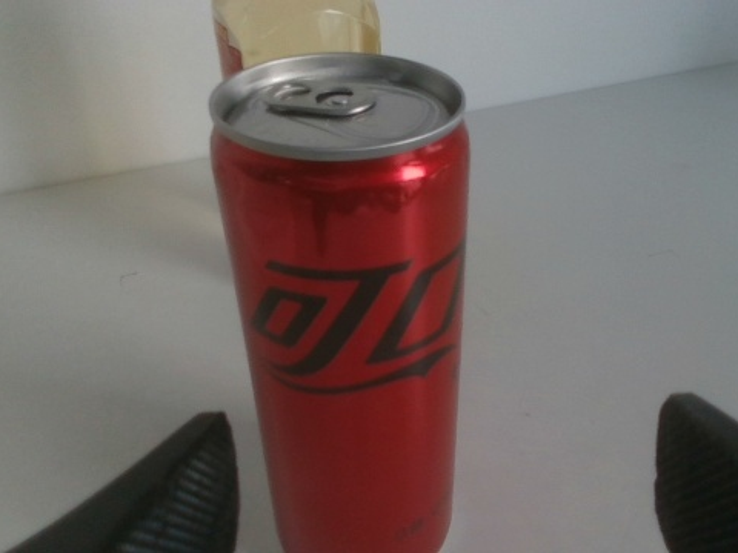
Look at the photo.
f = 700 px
<question>What lateral offset separates the red soda can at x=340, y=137 from the gripper's fingertips, in cm? Tell me briefly.</question>
<answer>Probably 2 cm to the left.</answer>
<question>To aim straight at the red soda can, how far up or down in the end effector's frame should the gripper travel, in cm? Tell me briefly.</question>
<answer>Nudge it 5 cm up.</answer>
<question>Report the distance the red soda can lies ahead of the fingertips along the gripper's heading. In cm, please. Tell me briefly.</question>
<answer>Looks like 3 cm.</answer>
